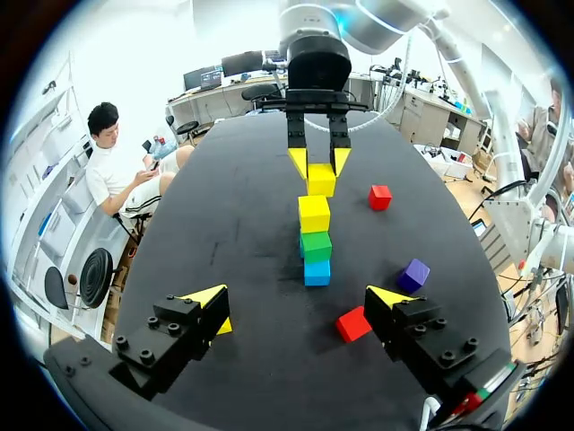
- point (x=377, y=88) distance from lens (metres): 1.995
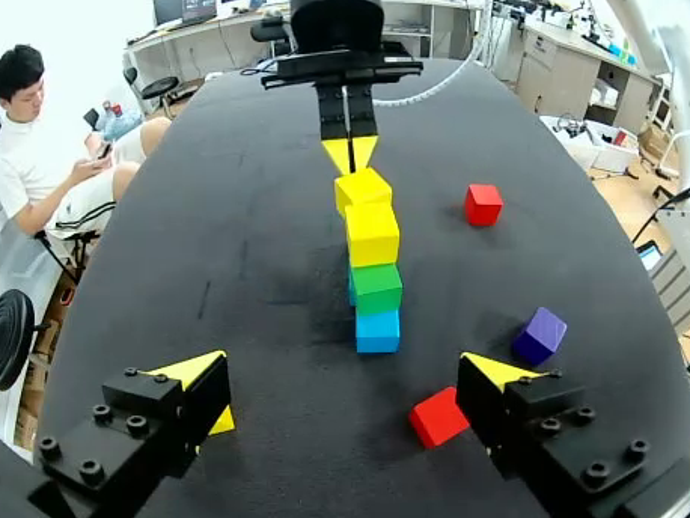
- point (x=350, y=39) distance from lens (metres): 0.203
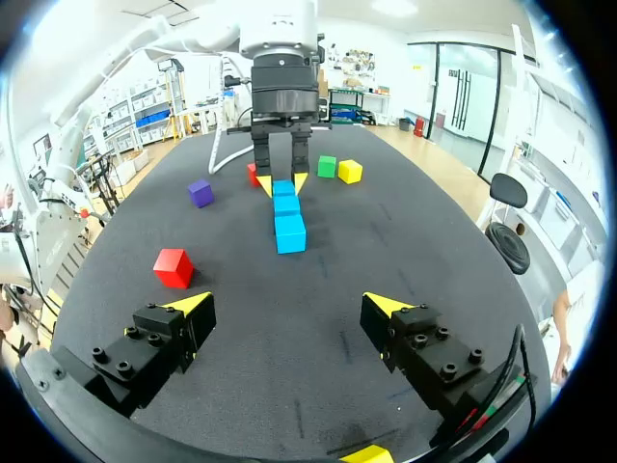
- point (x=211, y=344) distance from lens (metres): 0.142
